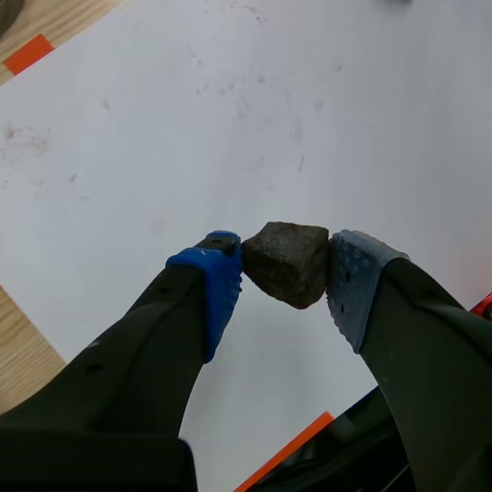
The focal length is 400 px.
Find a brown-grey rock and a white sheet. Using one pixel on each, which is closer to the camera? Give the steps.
Brown-grey rock: at (285, 261), depth: about 11.8 cm
White sheet: at (330, 123), depth: about 18.7 cm
Compare the depths: 11.8 < 18.7
Answer: brown-grey rock
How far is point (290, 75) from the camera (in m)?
0.18
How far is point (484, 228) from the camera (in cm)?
20.3
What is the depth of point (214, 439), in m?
0.19
